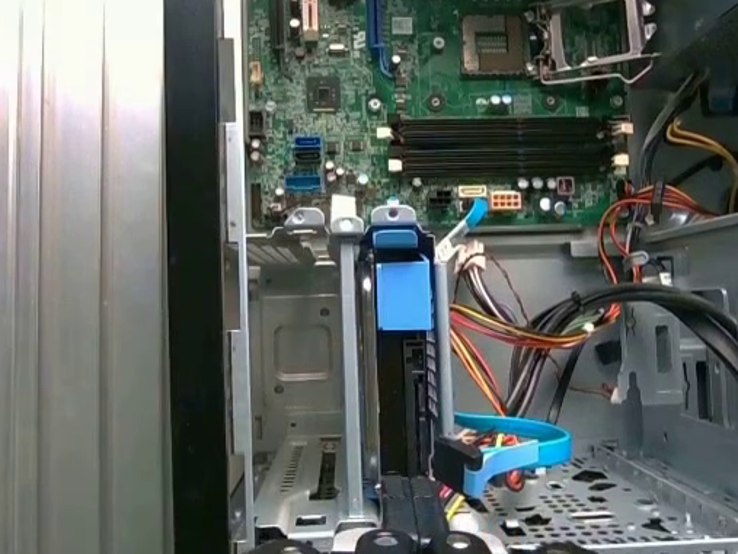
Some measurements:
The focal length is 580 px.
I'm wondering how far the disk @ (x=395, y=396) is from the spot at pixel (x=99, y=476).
24.7 centimeters
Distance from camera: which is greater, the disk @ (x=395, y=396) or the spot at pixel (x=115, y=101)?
the spot at pixel (x=115, y=101)
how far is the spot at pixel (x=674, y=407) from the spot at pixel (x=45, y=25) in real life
46.5 centimeters
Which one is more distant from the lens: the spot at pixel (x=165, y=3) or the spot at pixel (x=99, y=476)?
the spot at pixel (x=99, y=476)
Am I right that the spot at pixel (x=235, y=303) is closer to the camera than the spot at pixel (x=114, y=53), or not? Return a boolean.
true
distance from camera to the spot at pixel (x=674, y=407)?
33.4 centimeters
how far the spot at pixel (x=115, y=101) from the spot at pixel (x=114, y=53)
3.2 centimeters
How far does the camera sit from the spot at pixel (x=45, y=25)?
37.8 centimeters
